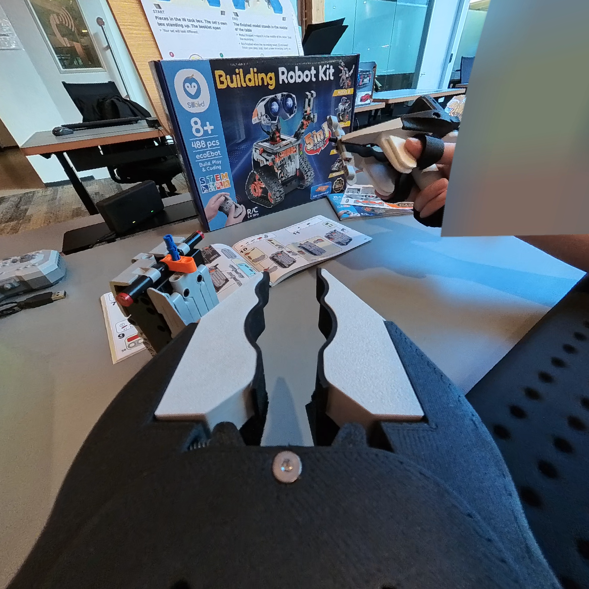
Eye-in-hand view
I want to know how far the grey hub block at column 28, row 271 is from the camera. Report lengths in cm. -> 31.4
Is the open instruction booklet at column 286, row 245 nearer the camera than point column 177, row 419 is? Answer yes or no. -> no
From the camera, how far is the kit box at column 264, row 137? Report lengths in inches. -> 15.7
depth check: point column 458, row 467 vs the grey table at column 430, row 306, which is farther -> grey table at column 430, row 306
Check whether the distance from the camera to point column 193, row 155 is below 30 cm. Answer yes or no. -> no
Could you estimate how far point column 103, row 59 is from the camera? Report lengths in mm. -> 3009
